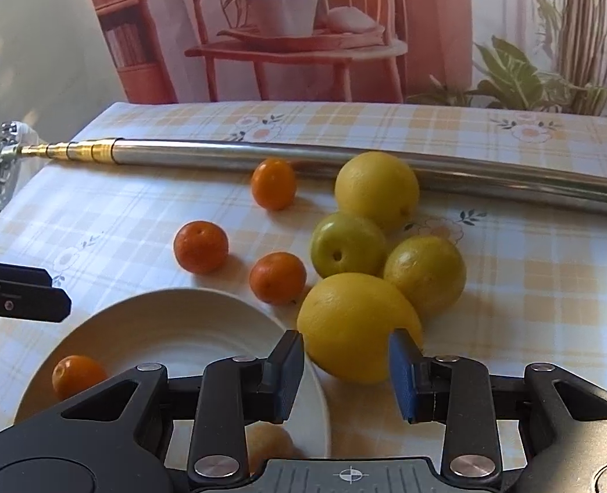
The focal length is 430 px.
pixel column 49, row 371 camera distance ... 248 mm
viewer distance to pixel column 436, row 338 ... 242 mm
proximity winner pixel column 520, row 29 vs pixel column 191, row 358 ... pixel column 191, row 358
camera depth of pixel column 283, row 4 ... 699 mm
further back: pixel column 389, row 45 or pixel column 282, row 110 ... pixel column 389, row 45
